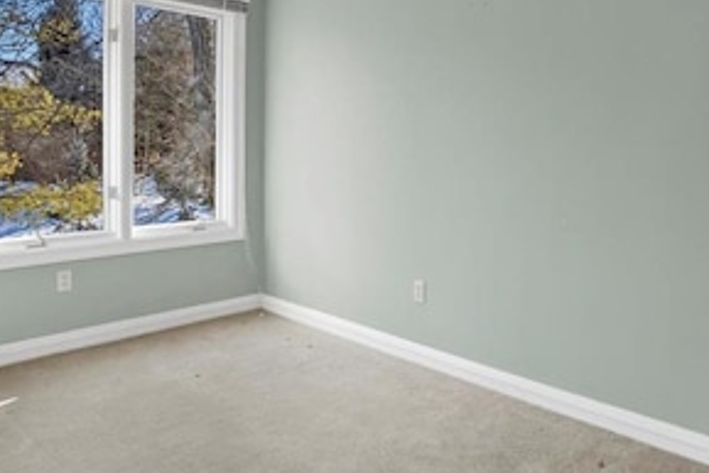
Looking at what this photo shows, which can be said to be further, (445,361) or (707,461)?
(445,361)

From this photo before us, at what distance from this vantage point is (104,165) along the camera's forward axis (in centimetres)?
420

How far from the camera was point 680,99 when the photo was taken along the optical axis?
8.25 feet

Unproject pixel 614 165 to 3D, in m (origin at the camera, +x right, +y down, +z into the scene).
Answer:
(1.13, -0.31, 2.77)

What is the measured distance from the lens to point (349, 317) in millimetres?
4230

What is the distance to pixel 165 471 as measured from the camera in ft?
8.96

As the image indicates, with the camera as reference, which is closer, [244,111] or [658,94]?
[658,94]

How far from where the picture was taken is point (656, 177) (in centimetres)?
263

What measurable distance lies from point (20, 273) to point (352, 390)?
1.91 meters

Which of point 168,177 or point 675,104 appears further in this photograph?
point 168,177

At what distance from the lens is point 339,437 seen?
295 cm

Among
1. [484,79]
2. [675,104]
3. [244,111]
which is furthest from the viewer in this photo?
[244,111]

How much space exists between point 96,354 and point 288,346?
1.04 m

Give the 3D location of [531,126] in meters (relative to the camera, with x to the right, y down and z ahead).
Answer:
(0.85, -0.53, 3.09)

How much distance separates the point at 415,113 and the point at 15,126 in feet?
7.09

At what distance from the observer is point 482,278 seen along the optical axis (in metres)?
3.43

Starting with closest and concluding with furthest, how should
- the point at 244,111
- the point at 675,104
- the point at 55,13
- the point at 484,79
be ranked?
the point at 675,104
the point at 484,79
the point at 55,13
the point at 244,111

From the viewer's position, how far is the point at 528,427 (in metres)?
2.99

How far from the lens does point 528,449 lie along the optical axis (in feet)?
9.17

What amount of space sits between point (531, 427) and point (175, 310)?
245 cm

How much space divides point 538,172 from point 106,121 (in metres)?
2.58

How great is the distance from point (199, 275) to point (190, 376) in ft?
3.49

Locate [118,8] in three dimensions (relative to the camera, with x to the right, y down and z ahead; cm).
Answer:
(-137, -136, 401)
